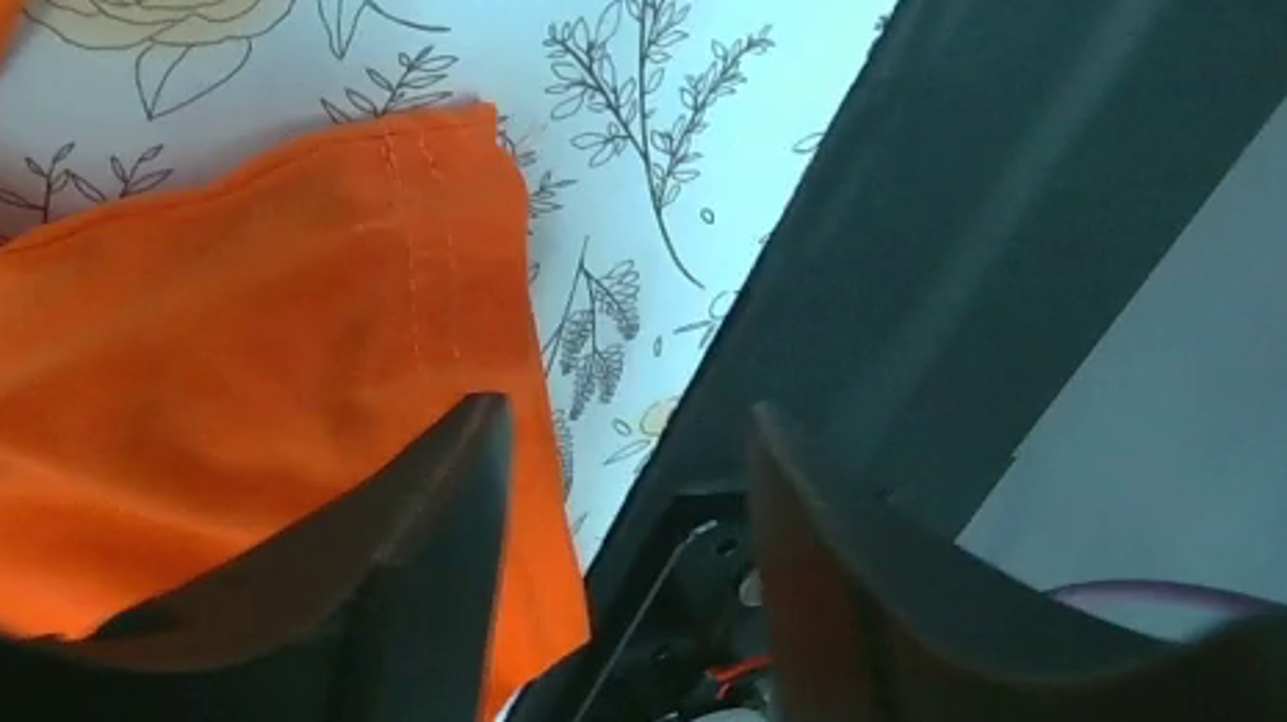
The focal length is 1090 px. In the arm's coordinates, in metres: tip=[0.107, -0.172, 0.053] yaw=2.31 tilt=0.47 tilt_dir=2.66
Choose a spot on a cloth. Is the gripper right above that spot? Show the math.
Cloth: pixel (26, 432)
Spot straight below the gripper: (528, 274)
Error right in the picture ~ -0.074 m
Error up in the picture ~ 0.001 m
Picture right, in the arm's axes = (cos(yaw), sin(yaw)) = (cos(2.31), sin(2.31)) = (-0.674, 0.739)
Picture up, in the arm's axes = (-sin(yaw), cos(yaw)) = (-0.739, -0.674)
Move = error right * picture right + error up * picture up = -0.074 * (-0.674, 0.739) + 0.001 * (-0.739, -0.674) = (0.049, -0.055) m
New position = tip + move = (0.107, -0.172) + (0.049, -0.055) = (0.156, -0.227) m
Distance to move = sqrt(0.049**2 + (-0.055)**2) = 0.074 m
Lined up (within 0.02 m)? 0.074 >= 0.02, so no
